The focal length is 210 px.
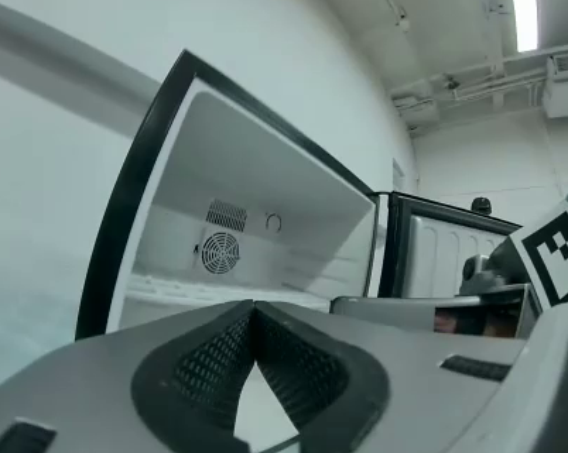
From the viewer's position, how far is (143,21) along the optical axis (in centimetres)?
40.4

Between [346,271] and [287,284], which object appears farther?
[287,284]

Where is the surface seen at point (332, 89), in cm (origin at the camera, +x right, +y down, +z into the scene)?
(32.9, -85.1, 116.9)

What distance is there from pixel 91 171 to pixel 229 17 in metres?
0.840

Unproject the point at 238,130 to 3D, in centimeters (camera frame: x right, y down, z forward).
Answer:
(-4.9, -10.4, 21.2)

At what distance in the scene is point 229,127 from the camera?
208mm

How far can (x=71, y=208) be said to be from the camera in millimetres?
453

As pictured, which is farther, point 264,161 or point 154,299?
point 264,161

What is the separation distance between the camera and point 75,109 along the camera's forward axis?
0.414 metres

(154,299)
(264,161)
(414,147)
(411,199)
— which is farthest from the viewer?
(414,147)

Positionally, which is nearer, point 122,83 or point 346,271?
point 346,271

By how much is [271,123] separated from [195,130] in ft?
0.295

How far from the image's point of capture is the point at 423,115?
221.2cm

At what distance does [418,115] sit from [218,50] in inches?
103.26

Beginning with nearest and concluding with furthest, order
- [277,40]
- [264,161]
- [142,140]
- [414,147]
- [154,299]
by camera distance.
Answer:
[142,140] < [154,299] < [264,161] < [277,40] < [414,147]

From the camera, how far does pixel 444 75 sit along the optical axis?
5.198 ft

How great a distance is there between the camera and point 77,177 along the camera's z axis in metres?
0.456

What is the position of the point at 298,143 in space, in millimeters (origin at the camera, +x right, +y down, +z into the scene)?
(19, -98, 240)

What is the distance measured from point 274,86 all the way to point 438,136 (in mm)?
2615

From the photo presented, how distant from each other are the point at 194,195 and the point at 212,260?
0.125m

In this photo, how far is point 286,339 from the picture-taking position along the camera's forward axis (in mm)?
88

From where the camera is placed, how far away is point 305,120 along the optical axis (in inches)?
38.73

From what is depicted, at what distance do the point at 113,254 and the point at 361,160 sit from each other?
1512 mm
